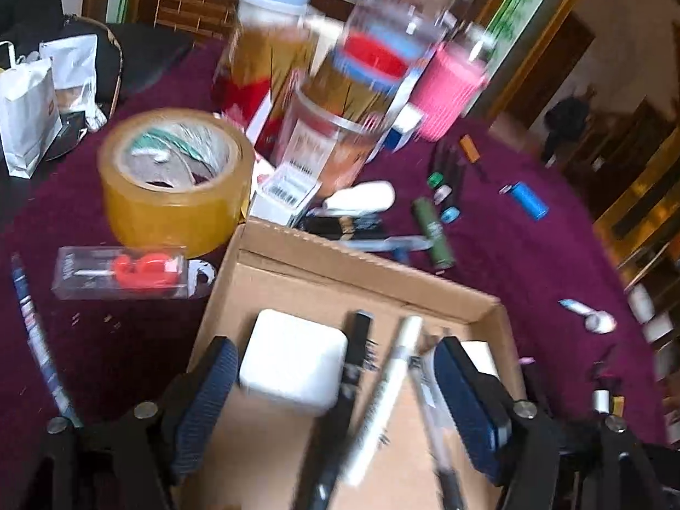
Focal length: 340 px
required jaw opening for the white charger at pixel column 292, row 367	5.0cm
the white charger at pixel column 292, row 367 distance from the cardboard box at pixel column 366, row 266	8.4cm
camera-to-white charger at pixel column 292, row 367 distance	15.9cm
